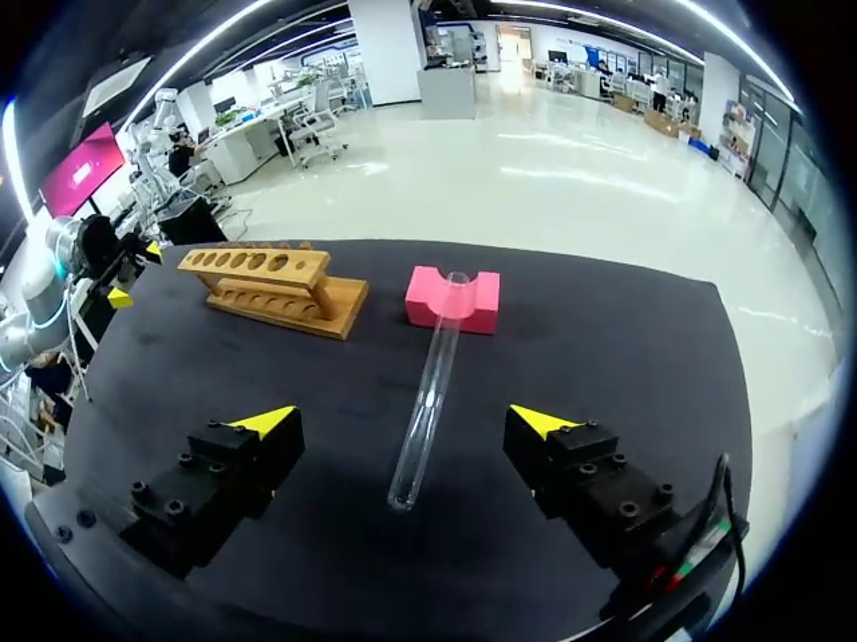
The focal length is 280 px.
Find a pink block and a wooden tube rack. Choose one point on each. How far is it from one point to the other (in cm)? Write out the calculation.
Pink block: at (474, 301), depth ~ 23.1 cm
Wooden tube rack: at (289, 277), depth ~ 21.5 cm
Difference in the image plane ~ 15.2 cm
Depth difference = 23.1 - 21.5 = 1.6 cm
Distance = sqrt(difference in the image plane**2 + depth difference**2) = sqrt(15.2**2 + 1.6**2) = 15.3 cm
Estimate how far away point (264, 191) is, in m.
2.500
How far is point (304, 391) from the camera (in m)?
0.242
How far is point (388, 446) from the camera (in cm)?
20.4
